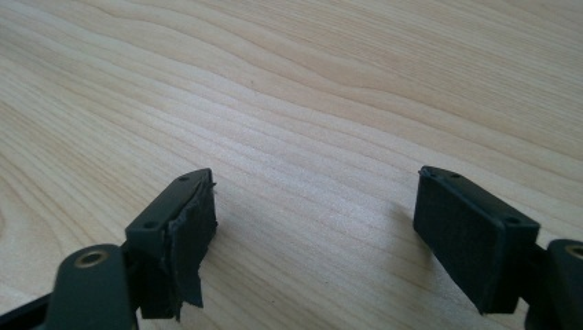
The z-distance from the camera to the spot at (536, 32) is 161 mm.
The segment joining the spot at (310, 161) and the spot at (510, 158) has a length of 85 mm.
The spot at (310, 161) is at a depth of 124 mm.
